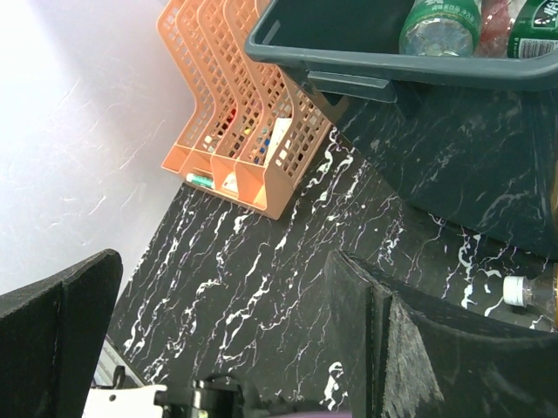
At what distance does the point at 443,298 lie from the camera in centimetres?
48.9

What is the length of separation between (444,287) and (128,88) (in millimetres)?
746

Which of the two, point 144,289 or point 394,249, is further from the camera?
point 144,289

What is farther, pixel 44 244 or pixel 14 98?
pixel 44 244

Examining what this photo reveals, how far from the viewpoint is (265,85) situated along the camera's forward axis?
716mm

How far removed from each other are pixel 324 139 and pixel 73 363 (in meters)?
0.67

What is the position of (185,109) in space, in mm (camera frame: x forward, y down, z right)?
(941, -253, -238)

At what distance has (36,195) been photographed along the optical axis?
0.75 metres

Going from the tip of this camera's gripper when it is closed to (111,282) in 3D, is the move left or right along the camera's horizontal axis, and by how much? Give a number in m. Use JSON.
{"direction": "left", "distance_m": 0.039}

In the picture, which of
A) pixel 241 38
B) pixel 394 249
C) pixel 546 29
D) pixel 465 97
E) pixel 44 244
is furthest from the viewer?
pixel 44 244

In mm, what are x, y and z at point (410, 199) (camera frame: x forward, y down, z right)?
(545, -13, 181)

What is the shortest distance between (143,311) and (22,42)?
0.59 m

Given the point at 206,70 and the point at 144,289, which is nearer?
the point at 206,70

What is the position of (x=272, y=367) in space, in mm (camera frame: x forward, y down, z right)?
(572, 242, -11)

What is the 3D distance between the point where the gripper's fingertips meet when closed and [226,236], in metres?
0.62

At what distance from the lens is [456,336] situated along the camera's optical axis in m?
0.07

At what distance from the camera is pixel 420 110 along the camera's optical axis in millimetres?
289

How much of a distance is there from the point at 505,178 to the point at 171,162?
2.272 feet

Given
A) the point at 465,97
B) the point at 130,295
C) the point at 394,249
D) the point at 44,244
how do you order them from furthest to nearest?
the point at 130,295 → the point at 44,244 → the point at 394,249 → the point at 465,97

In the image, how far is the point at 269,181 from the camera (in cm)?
66.9

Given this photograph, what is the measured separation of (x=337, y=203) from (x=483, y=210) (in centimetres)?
25.7

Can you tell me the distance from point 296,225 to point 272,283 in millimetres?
111

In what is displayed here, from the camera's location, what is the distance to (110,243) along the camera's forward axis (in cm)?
87.9

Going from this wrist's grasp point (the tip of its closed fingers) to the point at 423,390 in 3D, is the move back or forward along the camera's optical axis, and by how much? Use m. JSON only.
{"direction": "back", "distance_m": 0.073}

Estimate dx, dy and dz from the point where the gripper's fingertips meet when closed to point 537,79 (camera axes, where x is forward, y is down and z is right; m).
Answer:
(0.038, -0.078, 0.141)

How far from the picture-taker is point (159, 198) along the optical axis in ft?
3.09

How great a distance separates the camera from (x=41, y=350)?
0.08m
